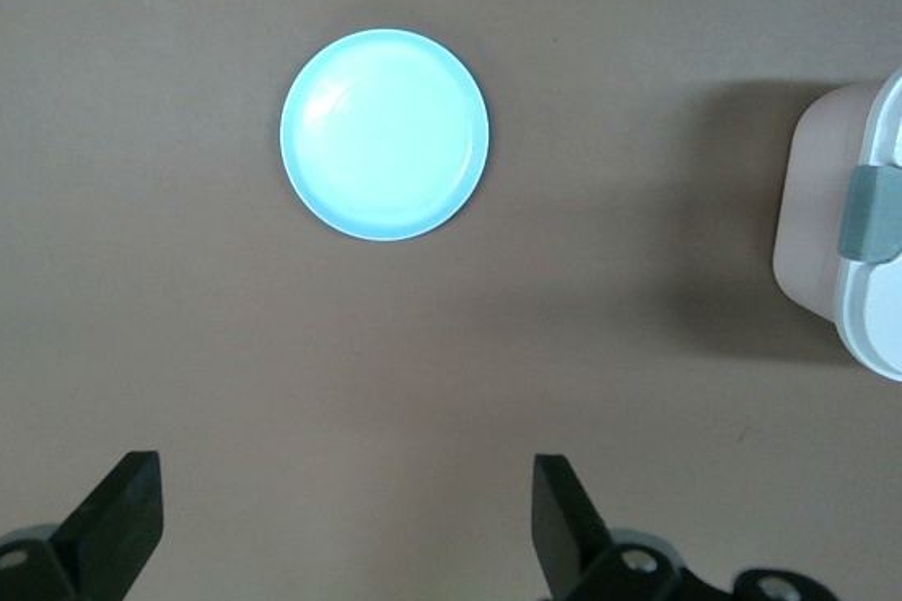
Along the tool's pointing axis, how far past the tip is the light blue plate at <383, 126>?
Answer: 417 millimetres
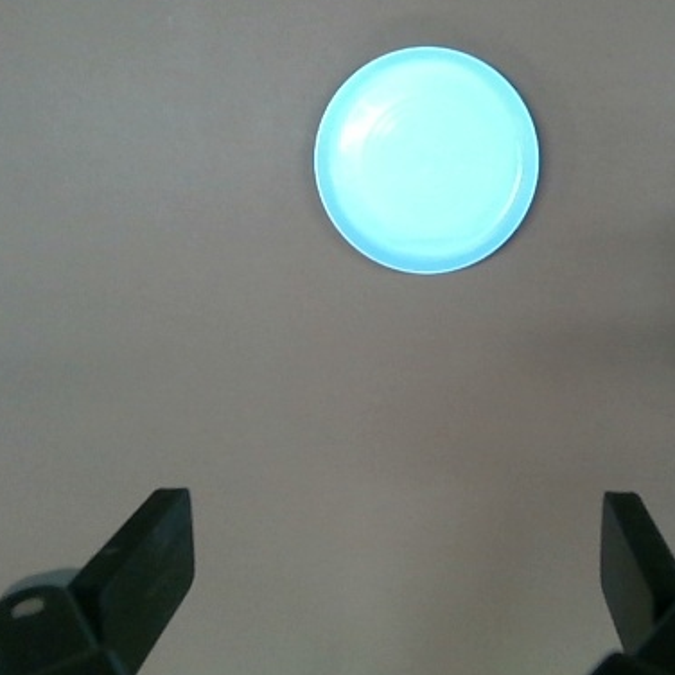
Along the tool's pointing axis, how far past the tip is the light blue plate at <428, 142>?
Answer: 429 millimetres
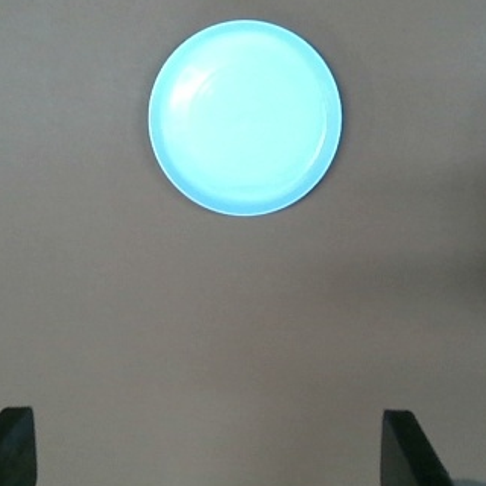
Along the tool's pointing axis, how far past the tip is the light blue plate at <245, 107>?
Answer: 420 millimetres
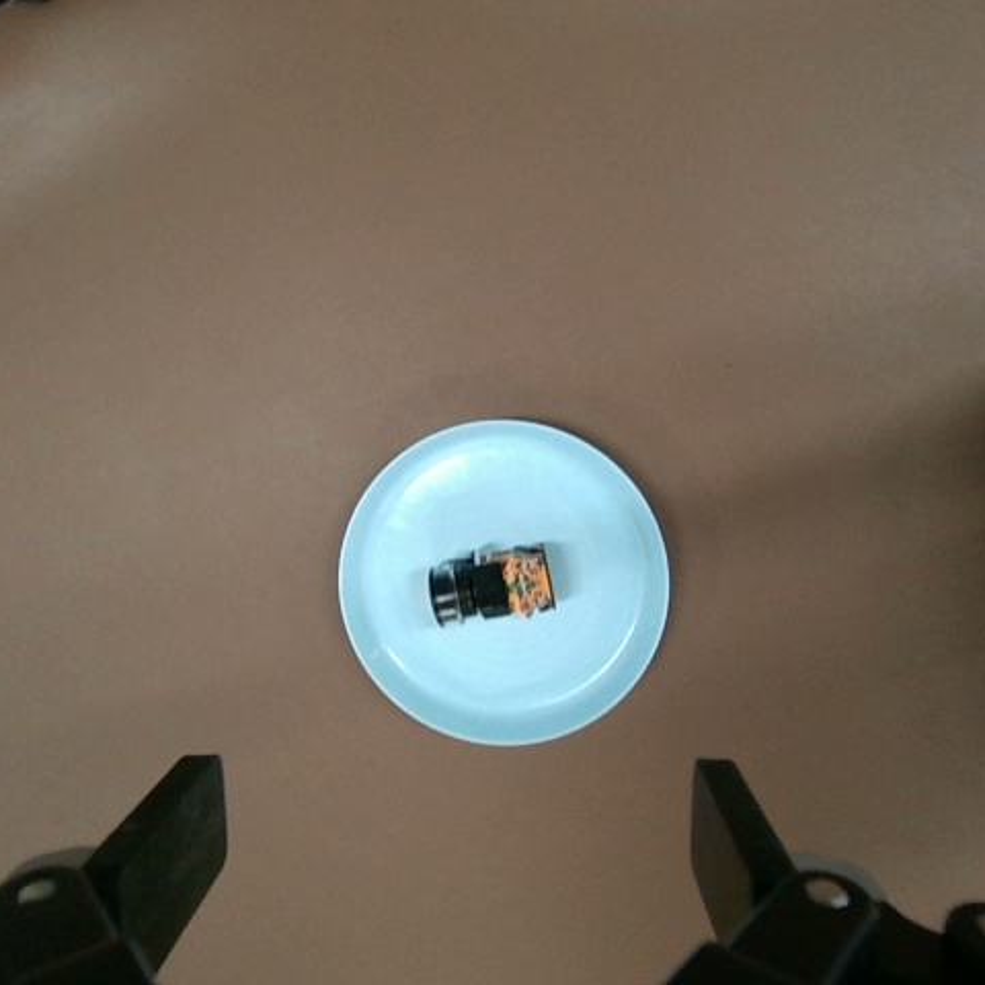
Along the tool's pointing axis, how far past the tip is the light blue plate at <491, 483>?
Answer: 289 millimetres
